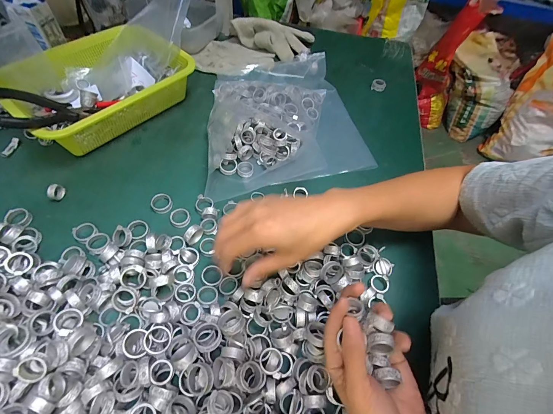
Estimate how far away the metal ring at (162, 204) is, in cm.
42.0
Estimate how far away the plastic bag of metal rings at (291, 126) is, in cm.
52.5
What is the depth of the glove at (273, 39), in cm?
64.5
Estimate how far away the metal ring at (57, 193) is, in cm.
41.2
